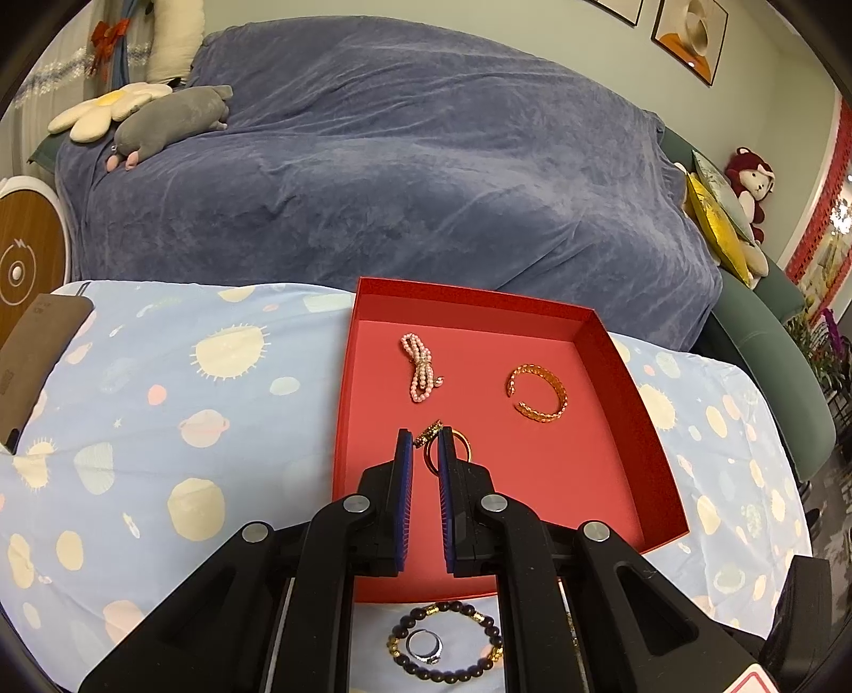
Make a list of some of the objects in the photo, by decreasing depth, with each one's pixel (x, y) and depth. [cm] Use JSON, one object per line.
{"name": "gold ring", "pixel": [522, 407], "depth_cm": 26.8}
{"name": "red box", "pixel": [605, 459], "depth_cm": 25.2}
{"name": "gold ring", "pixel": [429, 435], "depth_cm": 24.0}

